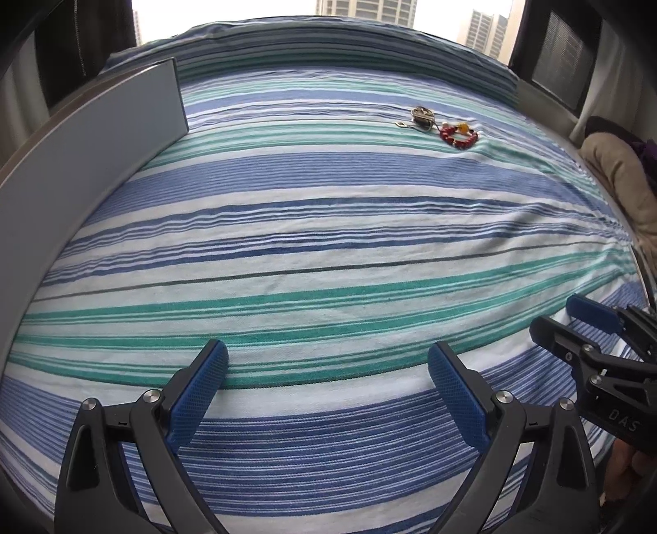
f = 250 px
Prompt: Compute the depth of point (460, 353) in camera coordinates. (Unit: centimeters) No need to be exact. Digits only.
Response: 12

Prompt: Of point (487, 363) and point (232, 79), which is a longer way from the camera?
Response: point (232, 79)

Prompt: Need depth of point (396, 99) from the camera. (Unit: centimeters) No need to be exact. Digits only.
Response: 32

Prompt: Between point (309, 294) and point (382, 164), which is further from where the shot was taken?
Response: point (382, 164)

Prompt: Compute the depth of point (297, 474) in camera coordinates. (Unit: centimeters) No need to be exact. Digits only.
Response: 8

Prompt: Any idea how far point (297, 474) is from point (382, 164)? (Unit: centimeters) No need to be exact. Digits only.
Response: 22

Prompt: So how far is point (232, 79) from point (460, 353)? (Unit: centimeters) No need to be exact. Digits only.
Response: 54

